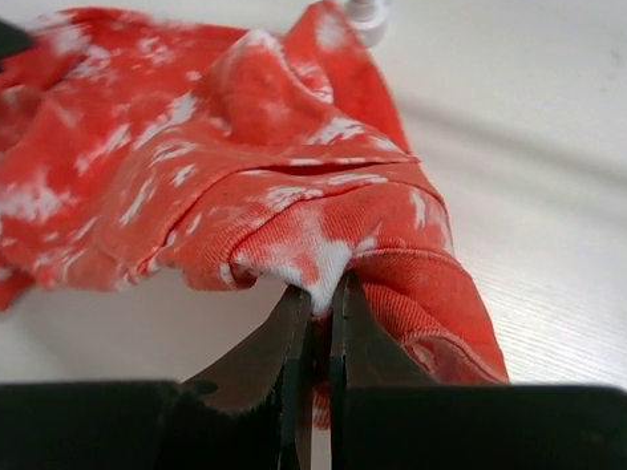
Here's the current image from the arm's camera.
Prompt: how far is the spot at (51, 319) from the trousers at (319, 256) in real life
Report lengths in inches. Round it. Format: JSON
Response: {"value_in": 16}

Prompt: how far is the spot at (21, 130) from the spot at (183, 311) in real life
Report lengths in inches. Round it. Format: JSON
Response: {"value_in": 8}

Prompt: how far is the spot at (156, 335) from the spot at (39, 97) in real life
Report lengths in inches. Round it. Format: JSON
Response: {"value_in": 9}

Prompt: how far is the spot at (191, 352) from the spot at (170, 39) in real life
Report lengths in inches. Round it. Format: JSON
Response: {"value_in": 13}

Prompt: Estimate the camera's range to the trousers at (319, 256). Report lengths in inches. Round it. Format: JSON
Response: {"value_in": 5}

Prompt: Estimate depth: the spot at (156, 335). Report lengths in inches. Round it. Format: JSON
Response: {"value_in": 18}

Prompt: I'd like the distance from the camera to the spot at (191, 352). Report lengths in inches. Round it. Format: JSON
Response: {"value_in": 18}

